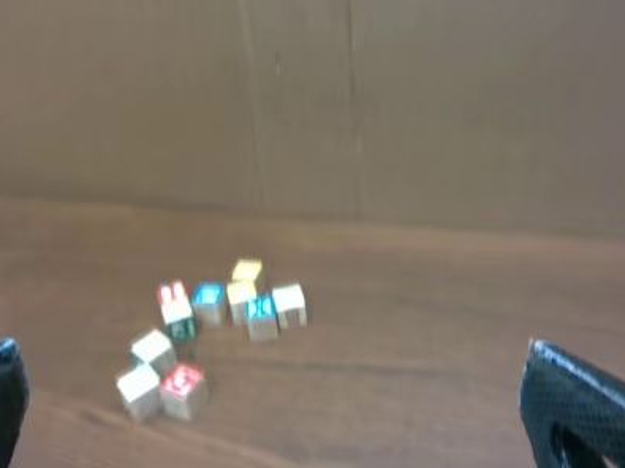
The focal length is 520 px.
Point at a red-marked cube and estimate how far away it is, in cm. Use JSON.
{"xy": [185, 389], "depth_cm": 45.1}
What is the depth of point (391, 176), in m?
0.68
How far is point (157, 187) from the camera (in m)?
0.85
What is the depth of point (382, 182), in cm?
69.2
